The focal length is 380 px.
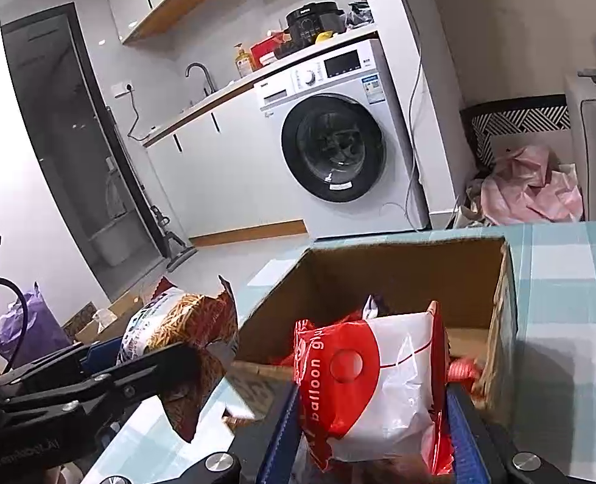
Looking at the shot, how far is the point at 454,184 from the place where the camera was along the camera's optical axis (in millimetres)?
1739

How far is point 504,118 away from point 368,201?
923 millimetres

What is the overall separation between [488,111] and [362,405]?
7.084 feet

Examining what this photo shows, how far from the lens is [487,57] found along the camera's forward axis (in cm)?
176.0

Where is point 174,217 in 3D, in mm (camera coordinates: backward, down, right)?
(-3095, -237, -1068)

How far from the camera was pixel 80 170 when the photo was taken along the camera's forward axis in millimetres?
2834

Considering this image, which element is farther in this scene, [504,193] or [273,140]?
[273,140]

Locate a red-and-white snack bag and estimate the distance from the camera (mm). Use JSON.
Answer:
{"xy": [384, 385], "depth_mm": 105}

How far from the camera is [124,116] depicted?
8.955 feet

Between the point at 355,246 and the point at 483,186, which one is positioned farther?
the point at 483,186

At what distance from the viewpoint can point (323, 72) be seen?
5.477 ft

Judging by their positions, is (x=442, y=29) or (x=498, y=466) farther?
(x=442, y=29)

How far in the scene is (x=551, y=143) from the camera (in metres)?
1.675

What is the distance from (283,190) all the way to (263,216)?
29.6 cm

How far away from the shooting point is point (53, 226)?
1635 mm

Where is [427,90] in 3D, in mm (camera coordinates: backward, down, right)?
(-1569, -727, 562)

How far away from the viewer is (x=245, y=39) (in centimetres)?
243.6

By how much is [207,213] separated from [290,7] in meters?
1.622
